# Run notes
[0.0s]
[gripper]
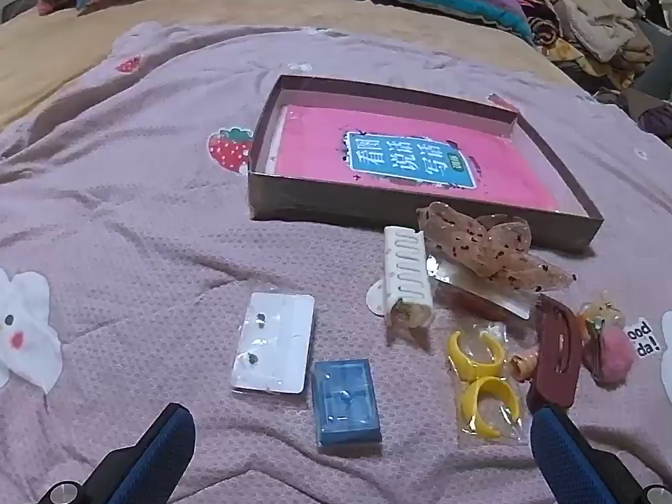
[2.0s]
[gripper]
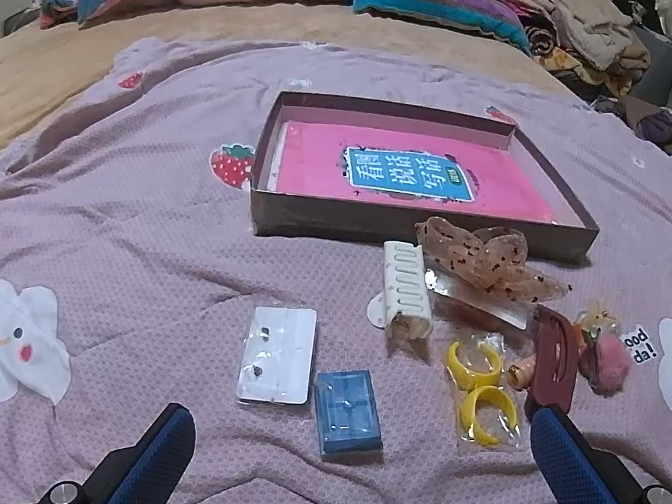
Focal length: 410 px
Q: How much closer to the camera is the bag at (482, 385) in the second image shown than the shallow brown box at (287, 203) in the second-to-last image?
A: 4.7 cm
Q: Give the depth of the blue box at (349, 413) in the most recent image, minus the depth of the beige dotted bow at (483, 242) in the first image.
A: -5.9 cm
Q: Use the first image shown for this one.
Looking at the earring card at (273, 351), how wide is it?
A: 4.1 cm
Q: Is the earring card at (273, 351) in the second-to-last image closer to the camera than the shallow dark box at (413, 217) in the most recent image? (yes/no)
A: yes
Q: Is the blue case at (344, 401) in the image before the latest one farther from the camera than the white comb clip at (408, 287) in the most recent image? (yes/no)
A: no
